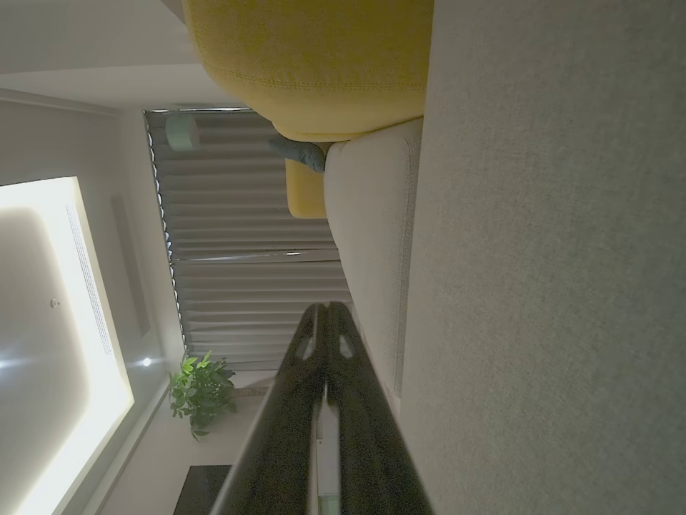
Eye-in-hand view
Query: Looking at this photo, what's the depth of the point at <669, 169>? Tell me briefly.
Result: The camera is 0.122 m from the point at <669, 169>.
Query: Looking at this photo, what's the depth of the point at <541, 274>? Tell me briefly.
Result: The camera is 0.181 m from the point at <541, 274>.
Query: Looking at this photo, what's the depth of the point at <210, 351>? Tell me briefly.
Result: The camera is 4.264 m from the point at <210, 351>.
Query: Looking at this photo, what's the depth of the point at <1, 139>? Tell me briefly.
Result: The camera is 2.064 m from the point at <1, 139>.
